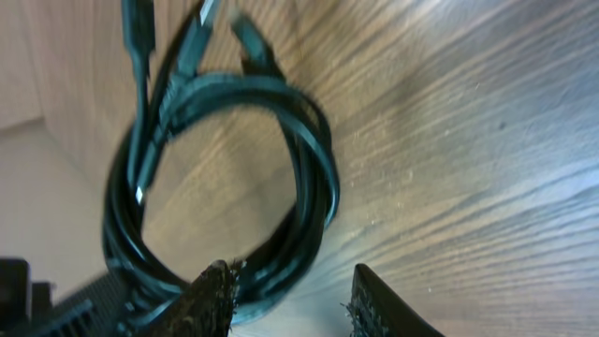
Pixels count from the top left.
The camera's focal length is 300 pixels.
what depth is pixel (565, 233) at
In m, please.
0.183 meters
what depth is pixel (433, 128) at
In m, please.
0.196 meters
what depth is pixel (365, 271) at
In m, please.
0.086 meters
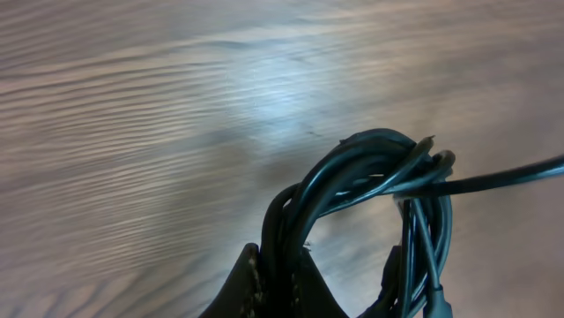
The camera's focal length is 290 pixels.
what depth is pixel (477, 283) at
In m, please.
0.263 meters
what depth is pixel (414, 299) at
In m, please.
0.134 meters
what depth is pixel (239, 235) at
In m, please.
0.230 meters
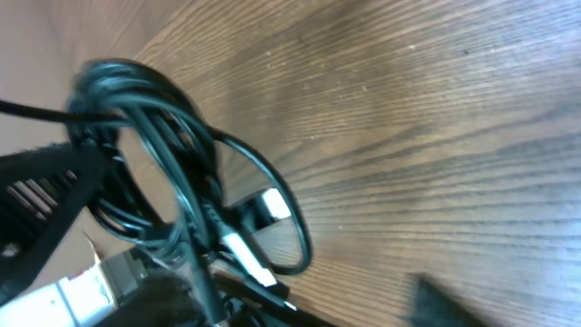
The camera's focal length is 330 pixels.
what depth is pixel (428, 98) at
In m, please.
0.193 meters
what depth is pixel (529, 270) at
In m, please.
0.183 meters
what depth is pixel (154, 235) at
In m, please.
0.187 meters
